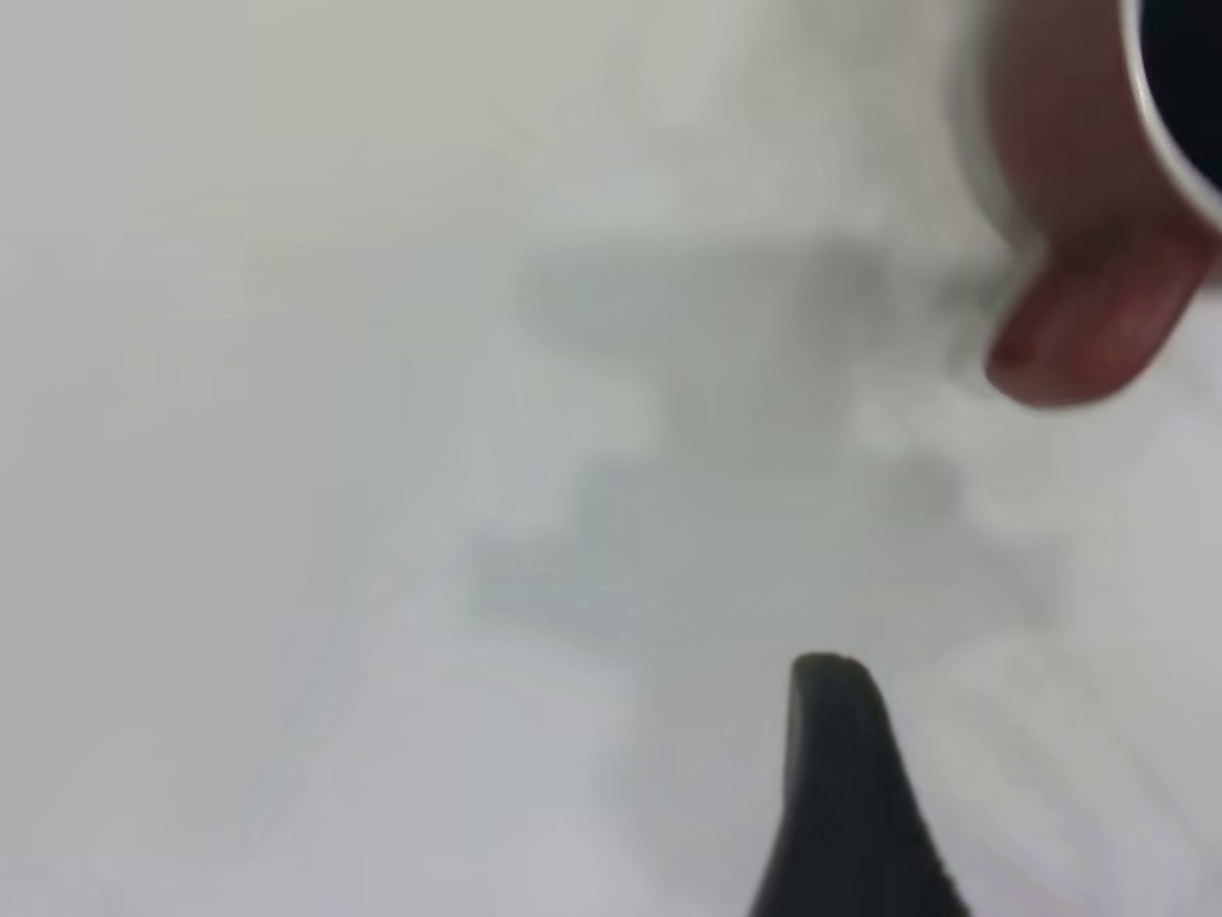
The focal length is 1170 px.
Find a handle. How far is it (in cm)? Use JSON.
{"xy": [1104, 304], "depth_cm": 23.1}
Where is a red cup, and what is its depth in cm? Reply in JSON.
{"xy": [1127, 211], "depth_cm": 22.2}
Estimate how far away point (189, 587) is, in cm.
34.0
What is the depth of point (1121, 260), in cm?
22.9
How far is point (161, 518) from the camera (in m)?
0.337
